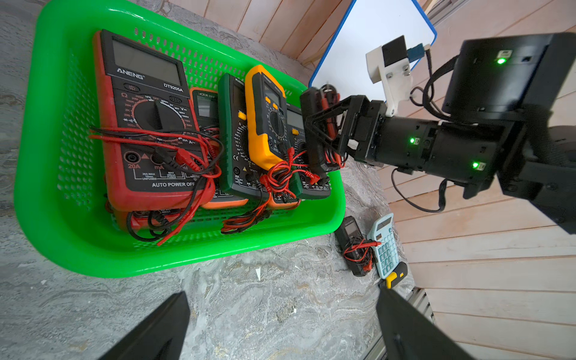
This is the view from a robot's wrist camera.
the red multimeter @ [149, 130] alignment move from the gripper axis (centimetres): 12 to the left, 5 up
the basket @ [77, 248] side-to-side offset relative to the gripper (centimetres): 15 to the left
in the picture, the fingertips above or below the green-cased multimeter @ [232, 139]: below
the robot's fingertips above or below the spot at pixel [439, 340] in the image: above
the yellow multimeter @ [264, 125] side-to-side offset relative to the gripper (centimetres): 2 to the left
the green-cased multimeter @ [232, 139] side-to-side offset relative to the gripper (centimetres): 6 to the left
